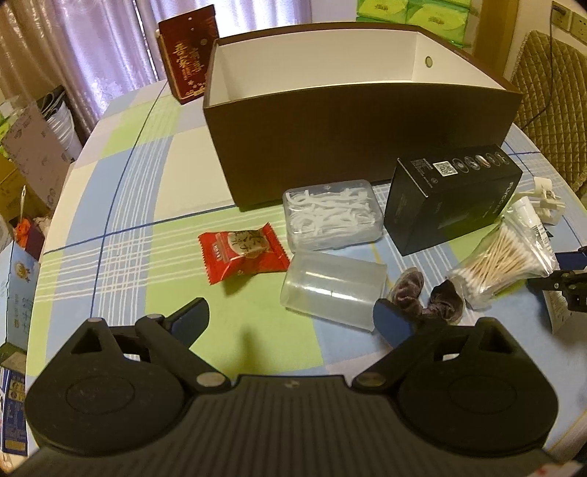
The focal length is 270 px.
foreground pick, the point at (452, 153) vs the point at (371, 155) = The point at (452, 153).
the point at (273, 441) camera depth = 42 mm.
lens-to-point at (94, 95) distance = 1052 mm.
